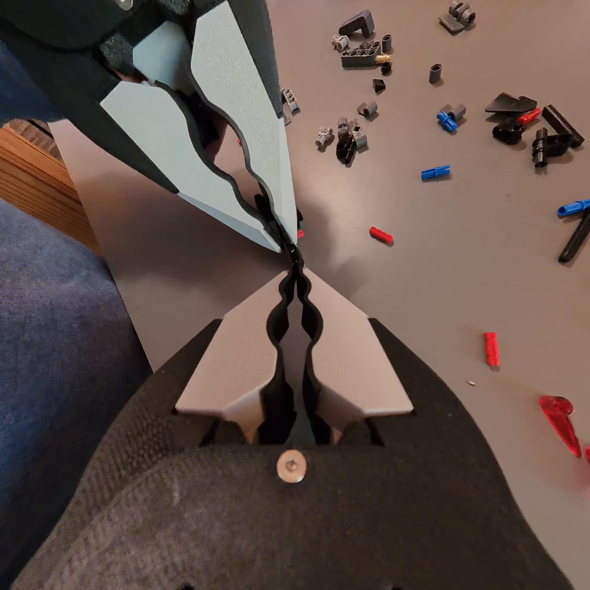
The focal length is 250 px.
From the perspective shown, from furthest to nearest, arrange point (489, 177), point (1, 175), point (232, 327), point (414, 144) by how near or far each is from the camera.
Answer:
point (1, 175), point (414, 144), point (489, 177), point (232, 327)

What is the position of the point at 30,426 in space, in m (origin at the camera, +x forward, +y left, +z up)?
(0.132, 0.140, -0.070)

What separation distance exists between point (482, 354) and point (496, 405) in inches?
0.90

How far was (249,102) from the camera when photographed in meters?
0.108

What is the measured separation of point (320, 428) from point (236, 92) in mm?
168

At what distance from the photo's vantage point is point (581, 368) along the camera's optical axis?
0.354ft

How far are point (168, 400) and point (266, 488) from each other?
3.5 centimetres

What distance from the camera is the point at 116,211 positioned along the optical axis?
27.3cm

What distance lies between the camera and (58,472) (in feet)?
0.473

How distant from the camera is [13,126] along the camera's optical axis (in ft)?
10.415

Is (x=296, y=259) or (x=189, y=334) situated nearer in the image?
(x=296, y=259)

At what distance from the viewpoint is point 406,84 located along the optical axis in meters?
0.188

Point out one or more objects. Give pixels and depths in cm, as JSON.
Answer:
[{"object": "grey beam", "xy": [362, 57], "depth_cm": 20.3}, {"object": "grey table", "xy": [431, 303], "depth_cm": 13.7}, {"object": "black assembly", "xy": [295, 259], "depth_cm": 15.4}]

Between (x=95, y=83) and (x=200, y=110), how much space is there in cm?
4.7

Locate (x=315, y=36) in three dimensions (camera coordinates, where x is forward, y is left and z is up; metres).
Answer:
(0.245, -0.020, 0.256)

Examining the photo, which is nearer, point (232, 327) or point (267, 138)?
point (232, 327)

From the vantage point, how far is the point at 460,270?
137mm

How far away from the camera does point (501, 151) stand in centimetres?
14.9
